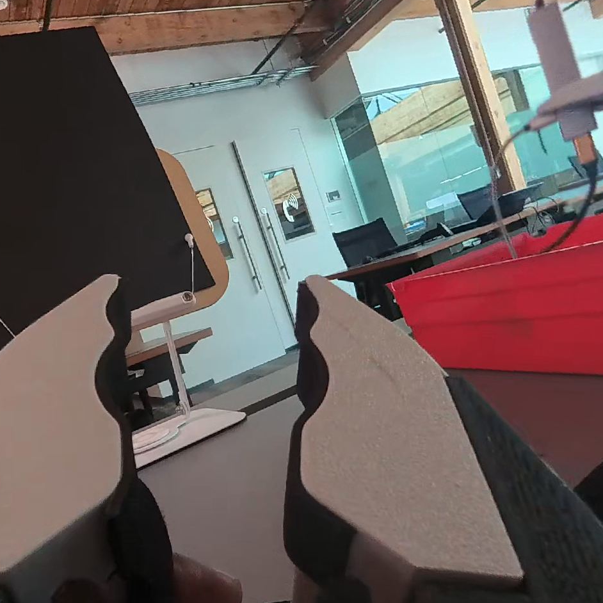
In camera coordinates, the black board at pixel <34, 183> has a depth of 0.590 metres.
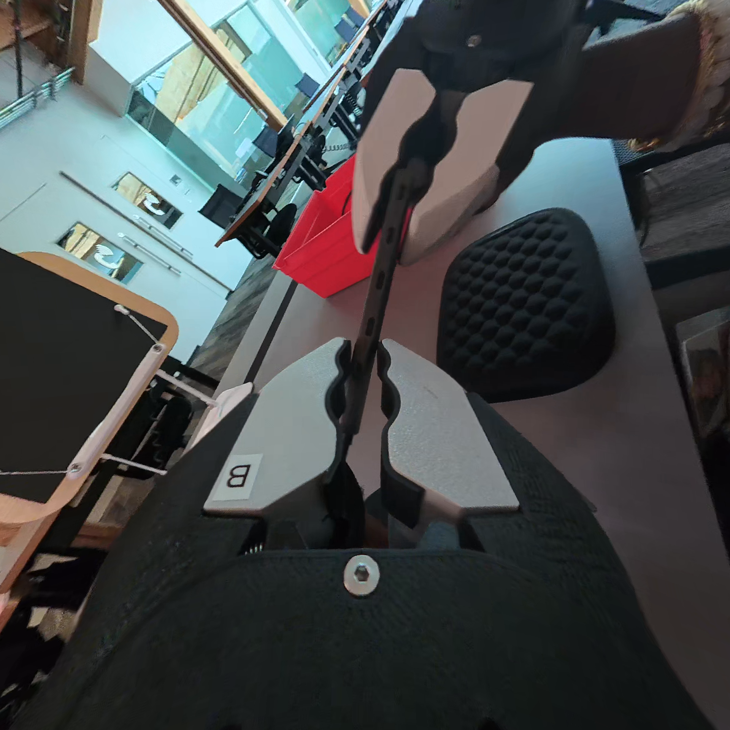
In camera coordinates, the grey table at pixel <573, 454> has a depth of 0.181 metres.
